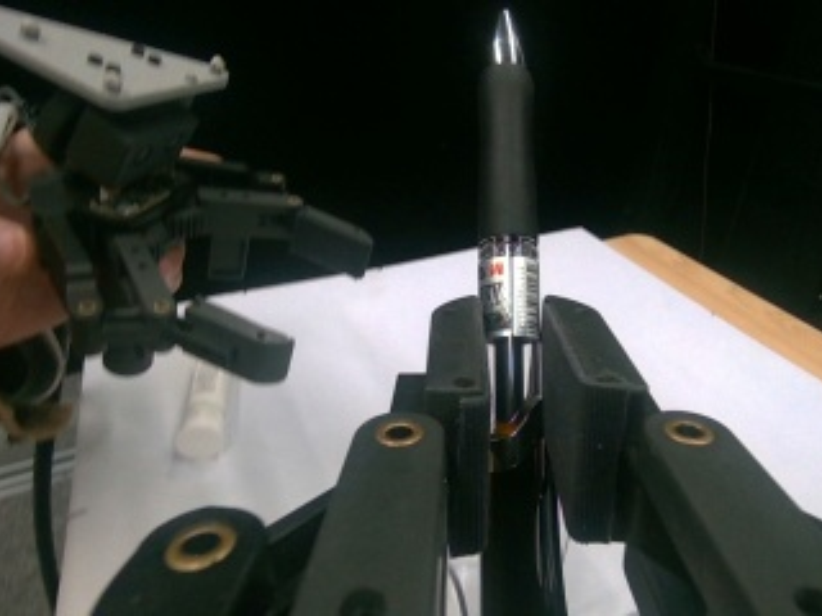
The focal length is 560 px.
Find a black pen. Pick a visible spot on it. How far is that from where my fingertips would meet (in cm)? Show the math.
Where the fingertips would meet: at (496, 340), depth ≈ 11.2 cm
Black pen: at (507, 237), depth ≈ 10.1 cm
Ahead = object depth − fingertip depth = 10.1 − 11.2 = -1.1 cm
Right of the fingertips ≈ 0.1 cm
Down from the fingertips ≈ -1.9 cm
Total distance = √(ahead² + right² + down²) = √((-1.1)² + 0.1² + (-1.9)²) = 2.2 cm
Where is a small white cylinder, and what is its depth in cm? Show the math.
Position in the image: (211, 396)
Edges: (186, 407), (230, 419)
Size in pixels = √((230 − 186)² + (419 − 407)²) = 46 px
True size ≈ 2.7 cm
Distance from the camera = focal length × true size / size in pixels = 560 × 2.7 / 46 = 32.9 cm
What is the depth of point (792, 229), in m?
1.464
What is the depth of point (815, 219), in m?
1.436
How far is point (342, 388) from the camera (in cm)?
39.8
